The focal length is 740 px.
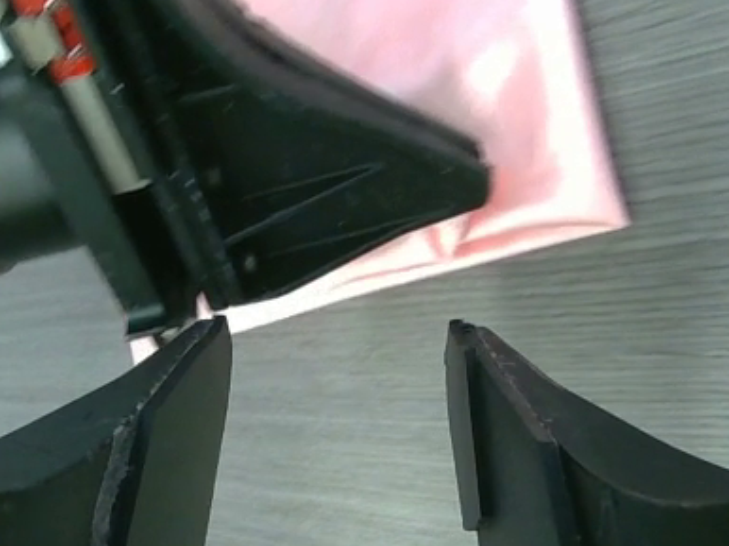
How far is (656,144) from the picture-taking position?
21.0 centimetres

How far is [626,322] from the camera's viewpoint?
0.216 meters

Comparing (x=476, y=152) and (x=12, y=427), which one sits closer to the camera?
(x=476, y=152)

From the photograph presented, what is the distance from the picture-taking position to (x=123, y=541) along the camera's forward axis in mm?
85

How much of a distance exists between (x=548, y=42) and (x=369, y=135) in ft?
0.246

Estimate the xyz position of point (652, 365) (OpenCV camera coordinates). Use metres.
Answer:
(0.082, 0.026, 0.212)

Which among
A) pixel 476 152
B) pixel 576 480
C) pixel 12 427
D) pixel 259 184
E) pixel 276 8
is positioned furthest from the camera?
pixel 12 427

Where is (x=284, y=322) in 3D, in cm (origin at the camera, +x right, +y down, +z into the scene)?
(-3.2, 1.9, 29.1)

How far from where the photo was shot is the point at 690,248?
8.08 inches

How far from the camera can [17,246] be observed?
176mm

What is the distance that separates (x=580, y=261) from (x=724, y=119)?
0.181 ft

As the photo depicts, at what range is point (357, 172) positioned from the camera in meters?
0.196

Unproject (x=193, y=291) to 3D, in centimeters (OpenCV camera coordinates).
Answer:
(-4.5, 0.5, 19.4)

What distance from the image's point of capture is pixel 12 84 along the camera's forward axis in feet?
0.460

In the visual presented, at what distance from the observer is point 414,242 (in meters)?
0.248

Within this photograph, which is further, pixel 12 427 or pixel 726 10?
pixel 12 427

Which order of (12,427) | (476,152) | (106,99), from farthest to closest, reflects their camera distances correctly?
1. (12,427)
2. (476,152)
3. (106,99)

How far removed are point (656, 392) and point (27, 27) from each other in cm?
18.2

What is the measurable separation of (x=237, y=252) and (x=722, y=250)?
131 mm

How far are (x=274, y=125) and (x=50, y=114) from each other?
0.054 metres

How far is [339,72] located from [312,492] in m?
0.163

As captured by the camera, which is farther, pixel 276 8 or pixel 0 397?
pixel 0 397

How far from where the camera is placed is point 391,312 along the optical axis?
26.1 centimetres
